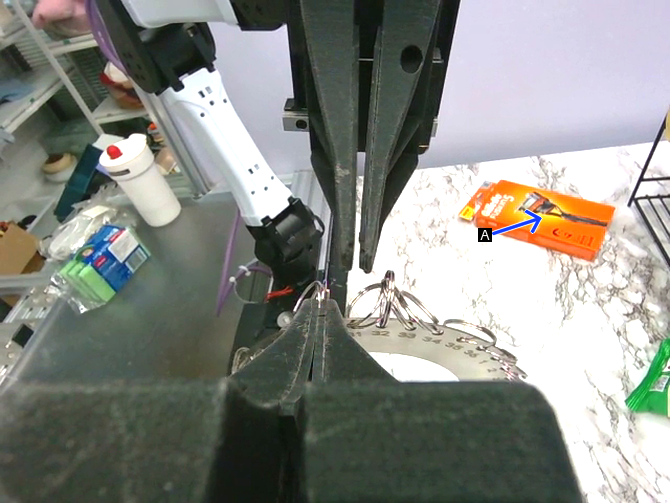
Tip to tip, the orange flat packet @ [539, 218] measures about 8.0 inches.
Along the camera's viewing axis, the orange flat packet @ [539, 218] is 24.6 inches out.
